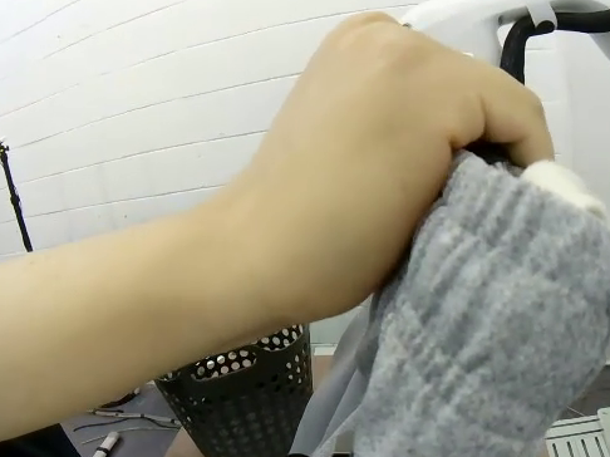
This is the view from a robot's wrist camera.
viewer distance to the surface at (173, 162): 6.2 ft
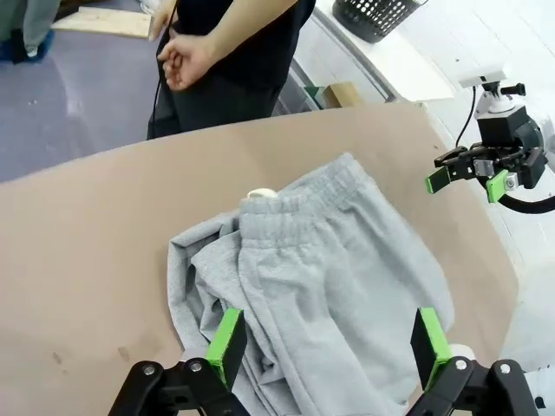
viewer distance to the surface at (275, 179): 1.2 ft
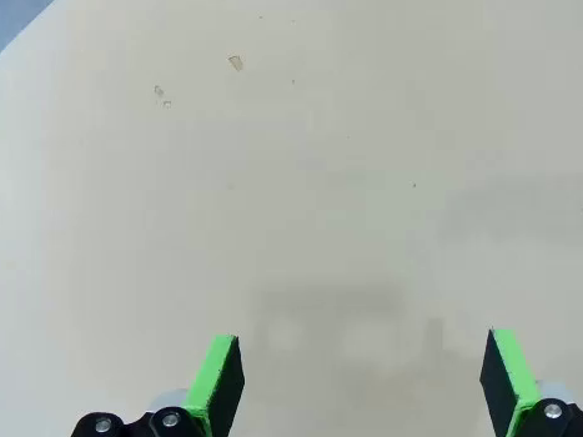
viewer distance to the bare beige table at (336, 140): 0.8 ft
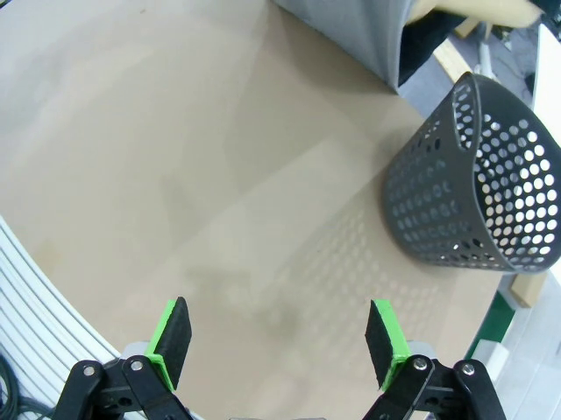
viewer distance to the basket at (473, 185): 0.8 ft
